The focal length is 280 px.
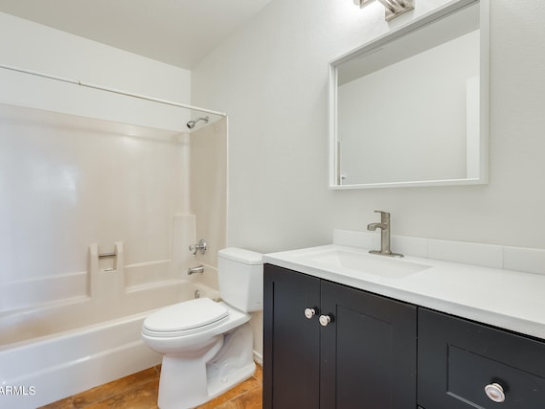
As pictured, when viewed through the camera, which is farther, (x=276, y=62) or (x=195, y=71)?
(x=195, y=71)

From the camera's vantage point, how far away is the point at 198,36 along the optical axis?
2249 millimetres

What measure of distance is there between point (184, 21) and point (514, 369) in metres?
2.52

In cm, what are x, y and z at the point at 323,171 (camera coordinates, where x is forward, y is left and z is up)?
(151, -28, 18)

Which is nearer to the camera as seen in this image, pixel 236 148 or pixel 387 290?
pixel 387 290

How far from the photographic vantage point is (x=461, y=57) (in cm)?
103

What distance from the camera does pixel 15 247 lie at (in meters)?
2.04

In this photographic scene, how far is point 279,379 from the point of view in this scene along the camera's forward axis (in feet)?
3.69

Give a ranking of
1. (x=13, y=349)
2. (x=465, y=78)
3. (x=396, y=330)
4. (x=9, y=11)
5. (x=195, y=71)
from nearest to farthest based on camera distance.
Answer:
(x=396, y=330) < (x=465, y=78) < (x=13, y=349) < (x=9, y=11) < (x=195, y=71)

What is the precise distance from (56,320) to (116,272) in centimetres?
49

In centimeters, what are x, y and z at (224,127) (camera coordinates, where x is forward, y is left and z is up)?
(227, 39, 63)

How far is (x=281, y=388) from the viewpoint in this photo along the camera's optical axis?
1.12m

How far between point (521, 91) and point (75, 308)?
9.49 feet

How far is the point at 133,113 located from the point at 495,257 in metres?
2.79

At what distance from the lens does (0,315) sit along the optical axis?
1.91 m

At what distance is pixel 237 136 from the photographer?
84.1 inches

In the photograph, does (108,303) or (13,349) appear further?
(108,303)

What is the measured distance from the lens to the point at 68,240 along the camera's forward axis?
2222mm

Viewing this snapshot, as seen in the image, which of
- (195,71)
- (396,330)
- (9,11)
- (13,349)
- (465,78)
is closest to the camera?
(396,330)

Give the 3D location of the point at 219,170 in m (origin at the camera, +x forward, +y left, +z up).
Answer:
(2.36, 0.45, 0.28)

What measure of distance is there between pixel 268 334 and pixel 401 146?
1001 millimetres

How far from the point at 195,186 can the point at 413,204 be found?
6.83 feet

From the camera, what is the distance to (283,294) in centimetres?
109
